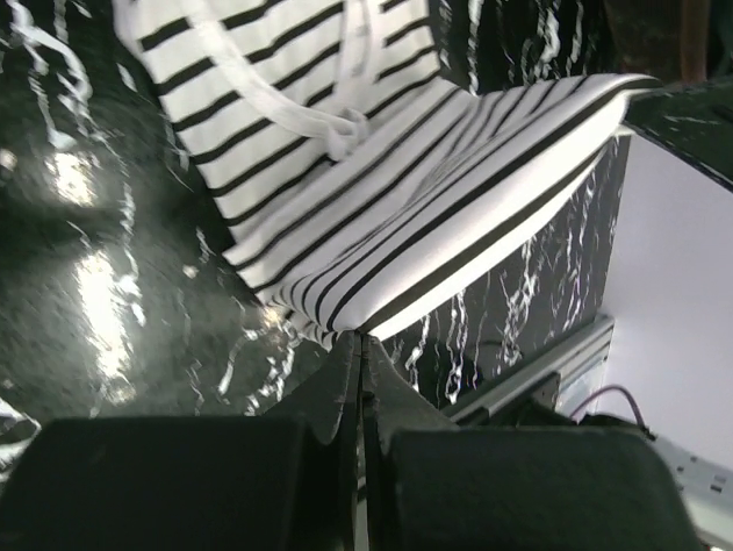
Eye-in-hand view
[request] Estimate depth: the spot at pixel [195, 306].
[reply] 25 cm
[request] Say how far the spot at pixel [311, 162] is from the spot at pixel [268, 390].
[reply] 15 cm
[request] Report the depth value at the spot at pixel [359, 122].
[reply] 27 cm
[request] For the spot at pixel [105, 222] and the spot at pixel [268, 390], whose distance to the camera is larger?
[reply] the spot at pixel [268, 390]
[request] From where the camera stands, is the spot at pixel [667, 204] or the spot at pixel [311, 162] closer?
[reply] the spot at pixel [311, 162]
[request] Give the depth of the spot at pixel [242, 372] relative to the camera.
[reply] 28 cm
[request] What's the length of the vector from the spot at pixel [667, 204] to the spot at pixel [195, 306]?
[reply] 69 cm
